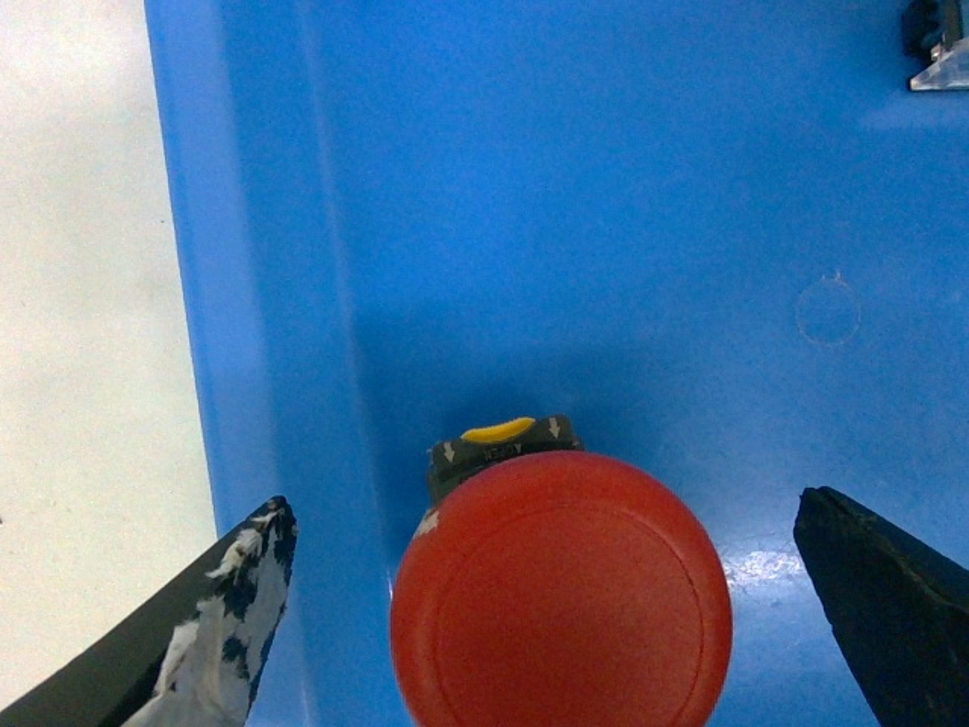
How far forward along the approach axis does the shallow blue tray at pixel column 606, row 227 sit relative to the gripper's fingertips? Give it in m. 0.066 m along the approach axis.
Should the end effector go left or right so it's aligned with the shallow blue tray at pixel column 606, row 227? The shallow blue tray at pixel column 606, row 227? right.
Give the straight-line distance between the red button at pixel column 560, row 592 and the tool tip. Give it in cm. 2.7 cm in a straight line.
